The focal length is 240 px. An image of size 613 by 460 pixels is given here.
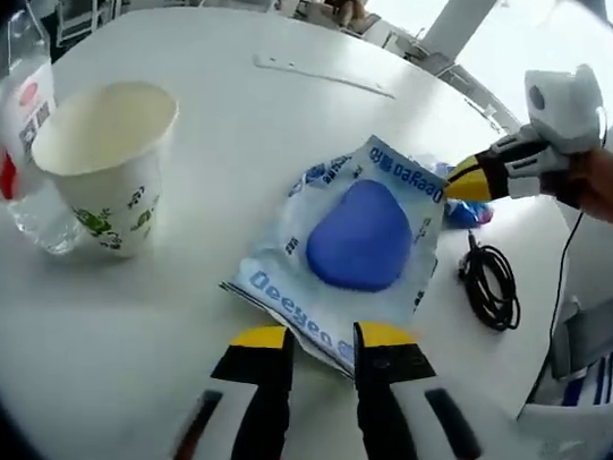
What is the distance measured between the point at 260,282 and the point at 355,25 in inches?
116.65

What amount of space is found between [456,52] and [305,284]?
307.5 cm

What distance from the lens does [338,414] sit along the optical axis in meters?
0.110

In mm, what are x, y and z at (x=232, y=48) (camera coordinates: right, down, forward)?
(-136, -313, 313)

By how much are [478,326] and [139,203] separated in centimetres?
28.0

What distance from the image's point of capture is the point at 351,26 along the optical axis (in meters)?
1.926

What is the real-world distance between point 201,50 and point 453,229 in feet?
1.493

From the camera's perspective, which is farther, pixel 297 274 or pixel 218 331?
pixel 297 274

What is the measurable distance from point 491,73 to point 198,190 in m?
2.905

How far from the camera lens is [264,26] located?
1.498ft

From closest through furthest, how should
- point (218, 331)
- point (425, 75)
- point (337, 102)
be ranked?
point (218, 331) < point (337, 102) < point (425, 75)

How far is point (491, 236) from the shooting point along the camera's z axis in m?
0.270

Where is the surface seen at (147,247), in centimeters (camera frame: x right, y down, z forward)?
(-9.9, 1.2, 12.5)

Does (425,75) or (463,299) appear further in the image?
(425,75)

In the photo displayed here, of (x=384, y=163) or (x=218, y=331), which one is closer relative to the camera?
(x=218, y=331)

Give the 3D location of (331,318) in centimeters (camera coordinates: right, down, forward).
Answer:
(1.4, 5.3, 13.6)

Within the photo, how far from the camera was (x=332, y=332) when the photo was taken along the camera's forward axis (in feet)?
0.429

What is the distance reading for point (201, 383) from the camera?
0.099m

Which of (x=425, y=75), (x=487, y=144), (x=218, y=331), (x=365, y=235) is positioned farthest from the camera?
(x=425, y=75)

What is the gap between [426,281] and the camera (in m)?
0.169

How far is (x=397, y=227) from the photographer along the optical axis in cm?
18.6

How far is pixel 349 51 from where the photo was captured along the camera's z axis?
53.3cm

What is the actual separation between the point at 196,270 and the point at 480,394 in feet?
0.847
